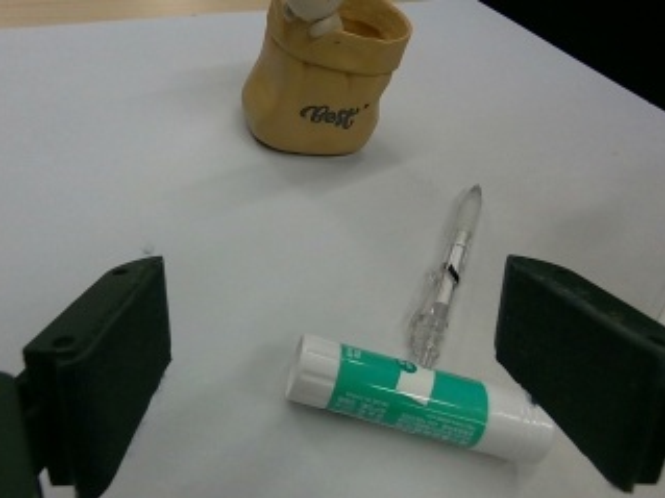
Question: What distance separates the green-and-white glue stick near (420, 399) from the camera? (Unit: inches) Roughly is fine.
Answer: about 6 inches

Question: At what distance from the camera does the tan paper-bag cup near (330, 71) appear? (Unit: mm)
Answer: about 235 millimeters

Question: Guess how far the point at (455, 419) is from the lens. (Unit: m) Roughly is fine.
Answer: about 0.16 meters

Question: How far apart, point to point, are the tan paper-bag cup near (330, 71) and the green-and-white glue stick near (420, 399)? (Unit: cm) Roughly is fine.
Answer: about 16 centimeters

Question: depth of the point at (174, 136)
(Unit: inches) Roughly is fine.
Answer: about 10 inches

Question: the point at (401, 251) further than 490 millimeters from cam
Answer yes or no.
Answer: no

